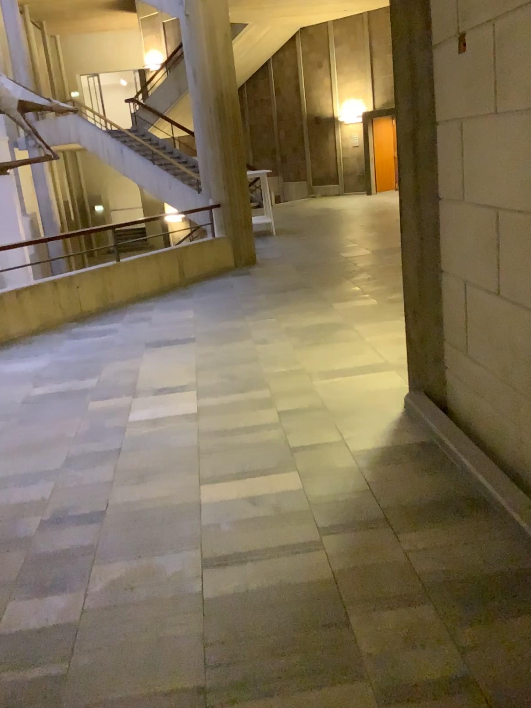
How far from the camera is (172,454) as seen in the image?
3.92m

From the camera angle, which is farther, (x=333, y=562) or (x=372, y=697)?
(x=333, y=562)

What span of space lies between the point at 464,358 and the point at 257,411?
135cm

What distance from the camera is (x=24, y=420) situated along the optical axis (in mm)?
4690

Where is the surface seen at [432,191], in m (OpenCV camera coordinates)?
(0.93, -0.91, 3.86)

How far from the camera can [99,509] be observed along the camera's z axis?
336cm

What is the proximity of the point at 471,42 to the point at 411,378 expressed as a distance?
2.01 meters

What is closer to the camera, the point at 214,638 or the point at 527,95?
the point at 214,638

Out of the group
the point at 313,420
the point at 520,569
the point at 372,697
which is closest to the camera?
the point at 372,697

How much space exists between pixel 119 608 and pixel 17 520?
98 cm

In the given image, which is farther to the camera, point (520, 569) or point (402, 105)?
point (402, 105)

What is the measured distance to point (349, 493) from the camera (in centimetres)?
328

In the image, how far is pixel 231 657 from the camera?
230 centimetres

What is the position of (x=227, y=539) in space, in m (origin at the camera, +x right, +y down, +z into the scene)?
(-0.16, 0.79, 3.00)

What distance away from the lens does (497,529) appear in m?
2.86

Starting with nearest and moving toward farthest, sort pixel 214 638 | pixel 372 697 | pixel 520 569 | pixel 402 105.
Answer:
pixel 372 697
pixel 214 638
pixel 520 569
pixel 402 105

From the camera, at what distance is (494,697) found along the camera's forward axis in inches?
79.9

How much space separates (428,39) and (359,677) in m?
3.05

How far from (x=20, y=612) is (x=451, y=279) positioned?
2.62 meters

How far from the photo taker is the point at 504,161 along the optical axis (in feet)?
9.56

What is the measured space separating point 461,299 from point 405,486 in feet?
3.46

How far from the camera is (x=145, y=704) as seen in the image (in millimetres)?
2151

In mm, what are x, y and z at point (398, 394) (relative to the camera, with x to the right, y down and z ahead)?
(858, 262, 4496)
